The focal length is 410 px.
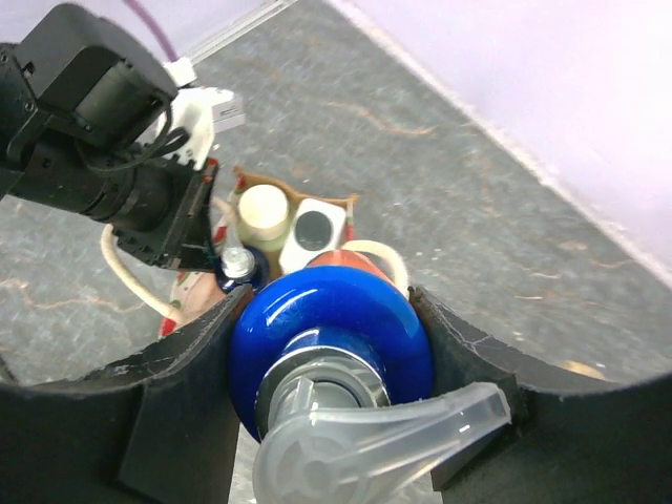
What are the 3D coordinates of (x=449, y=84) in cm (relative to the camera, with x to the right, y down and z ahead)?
(18.0, -26.6, 64.2)

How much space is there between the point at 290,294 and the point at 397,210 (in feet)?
1.581

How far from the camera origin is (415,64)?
66.4cm

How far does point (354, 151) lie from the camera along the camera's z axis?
0.609m

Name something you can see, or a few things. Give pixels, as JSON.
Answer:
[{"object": "orange pump bottle", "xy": [344, 258]}]

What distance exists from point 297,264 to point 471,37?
42.2 cm

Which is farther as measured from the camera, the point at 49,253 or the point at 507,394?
the point at 49,253

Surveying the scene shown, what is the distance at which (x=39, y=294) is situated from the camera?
0.517 m

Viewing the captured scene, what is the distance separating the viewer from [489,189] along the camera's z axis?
597mm

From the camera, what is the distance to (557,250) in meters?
0.569

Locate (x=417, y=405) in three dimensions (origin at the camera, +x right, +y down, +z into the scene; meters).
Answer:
(0.015, 0.028, 0.074)

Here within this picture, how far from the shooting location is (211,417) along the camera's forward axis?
9.3cm

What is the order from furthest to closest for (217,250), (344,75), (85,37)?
(344,75) → (217,250) → (85,37)

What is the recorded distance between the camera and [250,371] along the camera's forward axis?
0.365 ft

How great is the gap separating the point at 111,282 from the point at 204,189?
0.280m

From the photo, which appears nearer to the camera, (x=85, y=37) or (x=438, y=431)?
(x=438, y=431)

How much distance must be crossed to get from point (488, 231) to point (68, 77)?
512mm

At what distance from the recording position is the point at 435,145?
2.032ft
